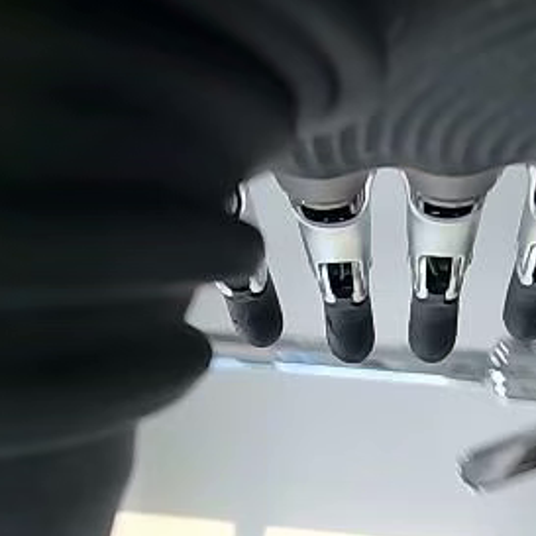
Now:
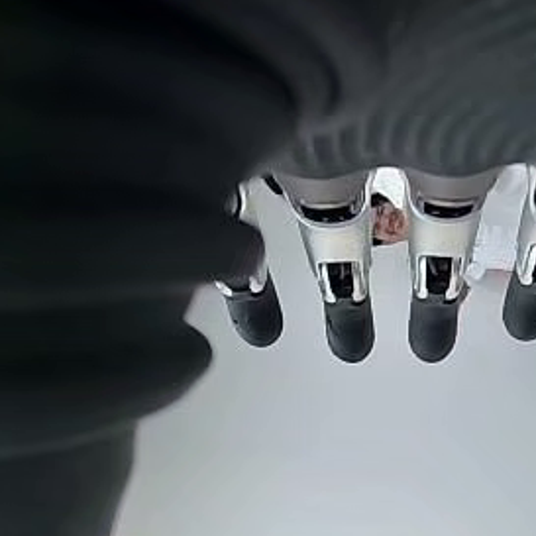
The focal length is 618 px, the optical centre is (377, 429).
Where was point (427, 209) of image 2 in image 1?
on the gripper
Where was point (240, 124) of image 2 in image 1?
on the gripper
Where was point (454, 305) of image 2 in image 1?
on the gripper
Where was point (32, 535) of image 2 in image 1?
on the gripper
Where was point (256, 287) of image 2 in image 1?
on the gripper
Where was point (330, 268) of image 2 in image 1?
on the gripper
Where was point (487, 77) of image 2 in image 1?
on the gripper
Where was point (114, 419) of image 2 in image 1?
on the gripper
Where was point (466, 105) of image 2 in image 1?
on the gripper
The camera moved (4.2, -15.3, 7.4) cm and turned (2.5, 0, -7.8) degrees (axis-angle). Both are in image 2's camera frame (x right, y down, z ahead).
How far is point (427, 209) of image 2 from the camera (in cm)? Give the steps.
Same point in image 1: it moves with the camera, so can't triangulate
Depth ≈ 13.6 cm
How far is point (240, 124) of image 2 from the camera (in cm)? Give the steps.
Same point in image 1: it moves with the camera, so can't triangulate
Depth ≈ 6.3 cm
